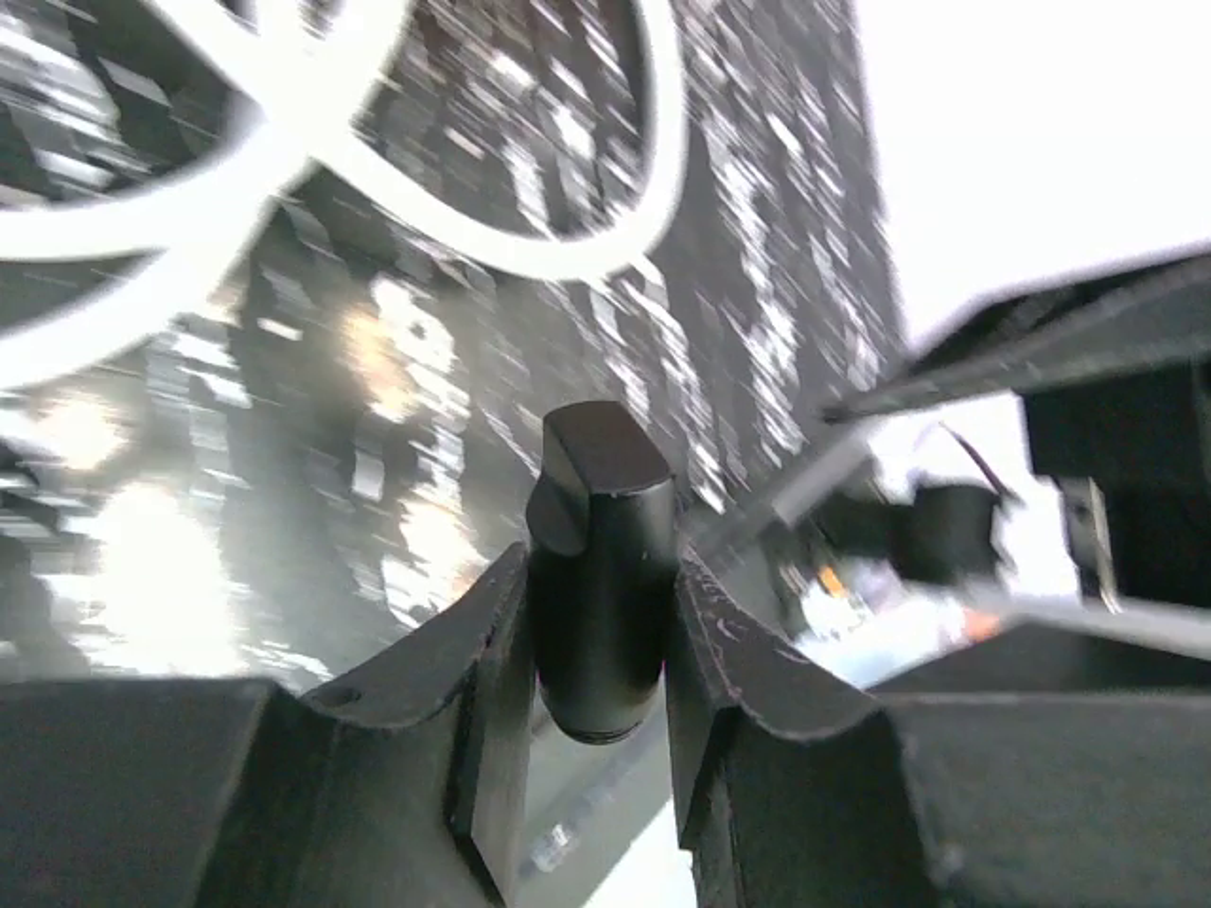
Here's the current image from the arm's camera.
The width of the black cylindrical end fitting at column 602, row 502 is 0.9 inches.
The nearer to the camera, of the black cylindrical end fitting at column 602, row 502 and the white hose at column 305, row 89, is the black cylindrical end fitting.
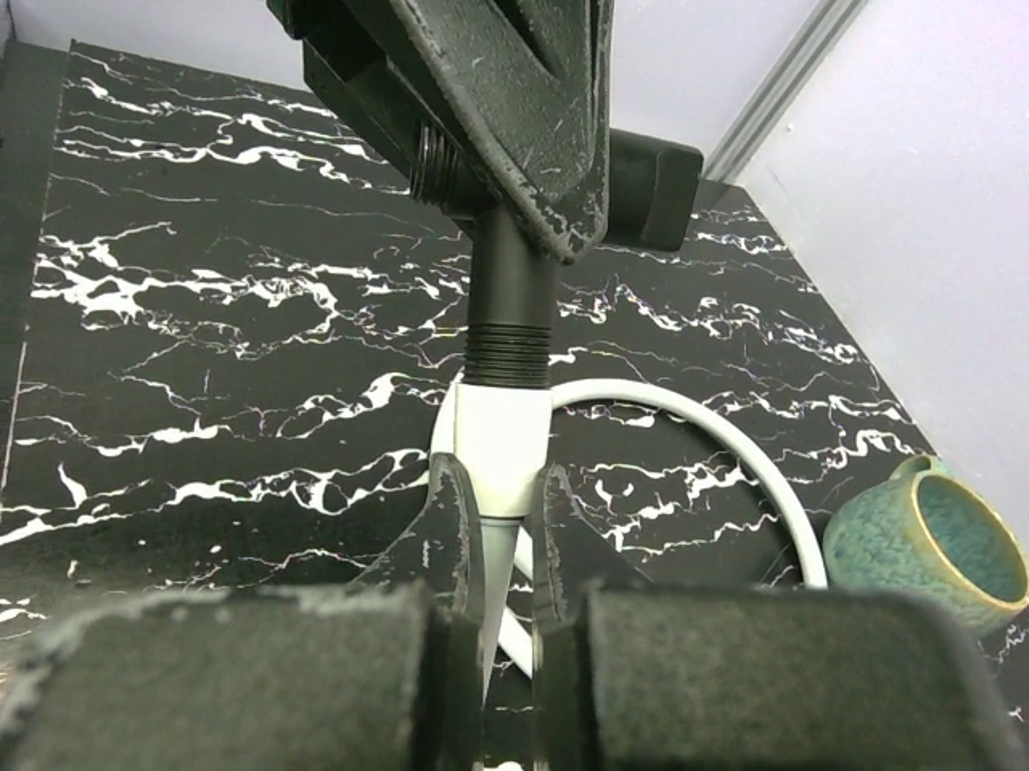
The width of the matt black cylindrical fitting at column 512, row 296 is 0.7 inches.
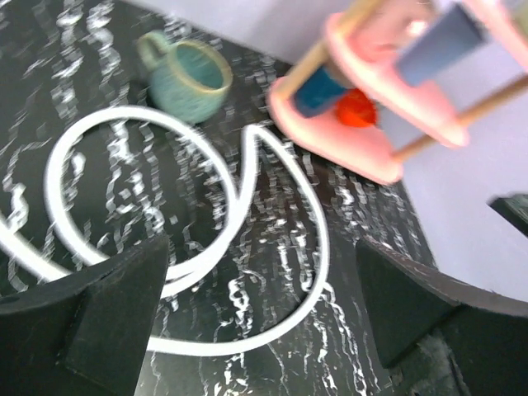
The width of the teal mug at column 176, row 82 is 5.6 inches.
